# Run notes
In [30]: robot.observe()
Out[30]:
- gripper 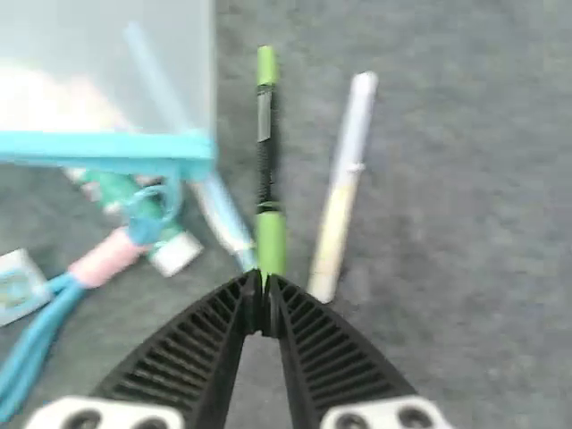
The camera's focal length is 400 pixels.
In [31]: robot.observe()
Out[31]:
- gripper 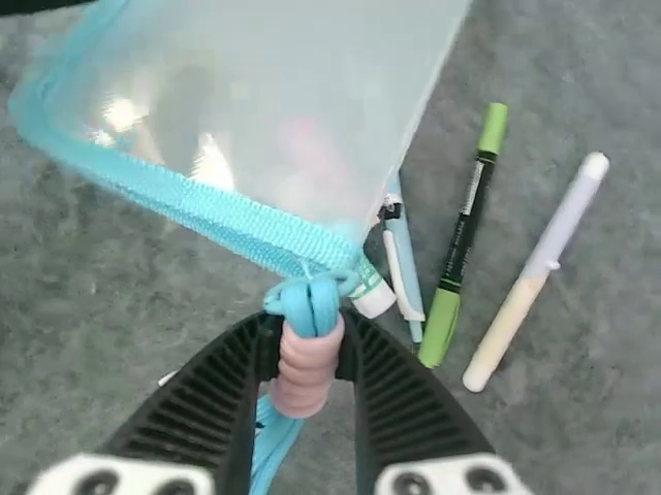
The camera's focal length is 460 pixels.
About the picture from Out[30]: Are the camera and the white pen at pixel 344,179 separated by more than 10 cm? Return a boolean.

true

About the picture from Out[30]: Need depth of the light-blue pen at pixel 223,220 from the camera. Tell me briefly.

Around 20.5 cm.

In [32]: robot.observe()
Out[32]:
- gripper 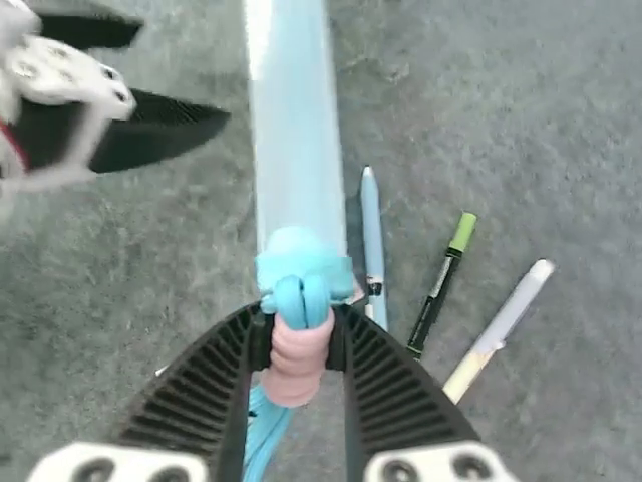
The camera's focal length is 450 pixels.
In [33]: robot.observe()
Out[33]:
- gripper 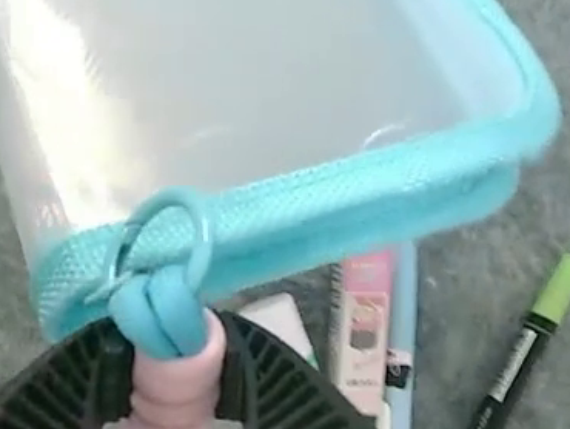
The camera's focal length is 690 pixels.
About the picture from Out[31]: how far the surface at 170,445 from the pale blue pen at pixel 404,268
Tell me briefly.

I get 17.3 cm.

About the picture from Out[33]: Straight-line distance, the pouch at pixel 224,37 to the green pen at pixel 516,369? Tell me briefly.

Just about 16.0 cm.

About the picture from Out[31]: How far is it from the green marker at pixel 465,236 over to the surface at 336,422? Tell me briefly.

Somewhere around 11.8 cm.

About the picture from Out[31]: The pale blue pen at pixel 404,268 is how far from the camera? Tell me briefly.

The pale blue pen at pixel 404,268 sits about 24.1 cm away.

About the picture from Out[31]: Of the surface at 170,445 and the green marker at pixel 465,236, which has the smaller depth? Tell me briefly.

That would be the surface at 170,445.

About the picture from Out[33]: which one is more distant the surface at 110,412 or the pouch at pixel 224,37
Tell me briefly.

The pouch at pixel 224,37.

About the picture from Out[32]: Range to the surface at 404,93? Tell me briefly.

That's 30.2 cm.

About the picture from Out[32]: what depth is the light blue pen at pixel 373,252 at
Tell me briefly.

Roughly 28.6 cm.

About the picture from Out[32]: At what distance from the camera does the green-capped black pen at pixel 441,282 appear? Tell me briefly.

29.5 cm from the camera.

